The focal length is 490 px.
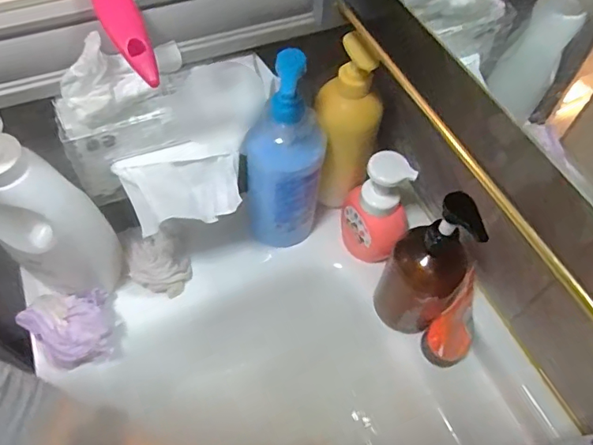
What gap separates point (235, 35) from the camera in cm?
51.4

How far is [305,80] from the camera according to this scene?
1.906 feet

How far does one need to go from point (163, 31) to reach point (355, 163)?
257mm

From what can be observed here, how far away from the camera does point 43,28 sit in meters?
0.434

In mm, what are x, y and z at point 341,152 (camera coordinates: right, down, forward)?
(52, -82, 580)

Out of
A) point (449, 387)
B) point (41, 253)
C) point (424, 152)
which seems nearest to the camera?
point (41, 253)

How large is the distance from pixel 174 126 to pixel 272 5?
0.517 feet

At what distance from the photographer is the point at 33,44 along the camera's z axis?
0.442 metres

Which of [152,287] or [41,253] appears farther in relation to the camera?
[152,287]

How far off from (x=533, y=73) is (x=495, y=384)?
37.8 cm

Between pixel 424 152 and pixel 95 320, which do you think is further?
pixel 424 152

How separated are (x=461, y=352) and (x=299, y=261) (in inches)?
8.61

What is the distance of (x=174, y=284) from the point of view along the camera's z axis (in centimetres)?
59.8

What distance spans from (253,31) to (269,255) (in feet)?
0.890

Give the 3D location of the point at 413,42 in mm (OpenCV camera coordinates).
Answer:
(124, -192, 537)

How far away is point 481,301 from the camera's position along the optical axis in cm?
56.2

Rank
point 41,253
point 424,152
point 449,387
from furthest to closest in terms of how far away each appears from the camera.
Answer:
1. point 424,152
2. point 449,387
3. point 41,253

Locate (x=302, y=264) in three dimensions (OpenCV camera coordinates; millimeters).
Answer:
(8, 54, 636)

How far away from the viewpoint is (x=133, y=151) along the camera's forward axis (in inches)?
19.75

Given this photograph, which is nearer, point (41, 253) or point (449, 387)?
point (41, 253)

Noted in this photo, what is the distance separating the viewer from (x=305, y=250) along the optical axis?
0.641m

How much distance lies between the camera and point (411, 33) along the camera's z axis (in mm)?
530

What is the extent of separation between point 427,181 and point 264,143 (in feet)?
0.726
